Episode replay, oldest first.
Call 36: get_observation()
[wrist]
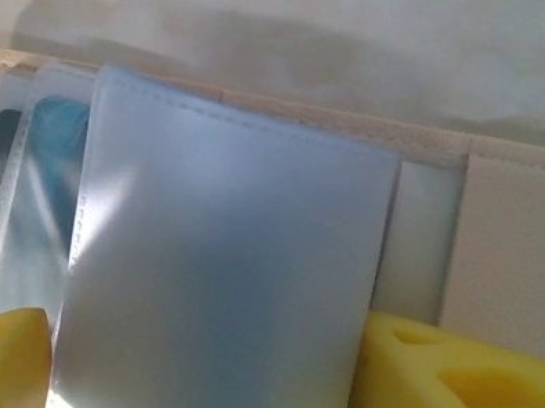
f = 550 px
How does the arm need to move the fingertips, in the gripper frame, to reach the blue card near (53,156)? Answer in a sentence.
I can touch the blue card near (53,156) with my fingertips by moving 1 in to the left, 1 in up and 1 in forward.

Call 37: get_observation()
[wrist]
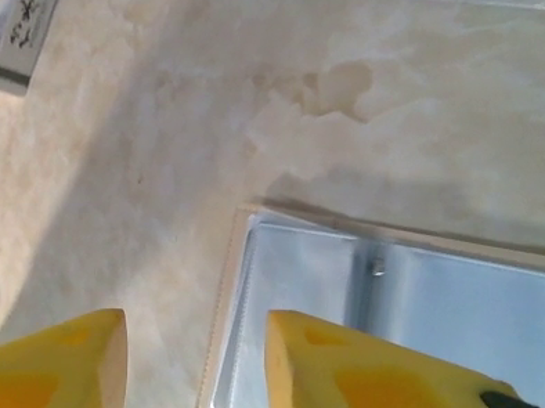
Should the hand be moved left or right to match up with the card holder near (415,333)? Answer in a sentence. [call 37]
With the gripper as reference, the card holder near (415,333) sits to the right.

